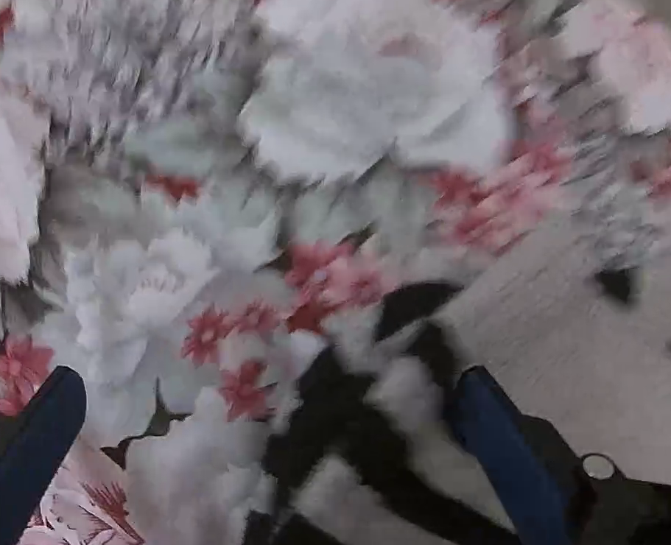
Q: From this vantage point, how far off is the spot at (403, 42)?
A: 153 millimetres
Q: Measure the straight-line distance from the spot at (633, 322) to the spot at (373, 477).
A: 120 millimetres
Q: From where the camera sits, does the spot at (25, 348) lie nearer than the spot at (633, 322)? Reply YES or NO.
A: YES
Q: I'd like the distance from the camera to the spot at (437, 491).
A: 116 millimetres
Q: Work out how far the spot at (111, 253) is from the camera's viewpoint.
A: 121 millimetres
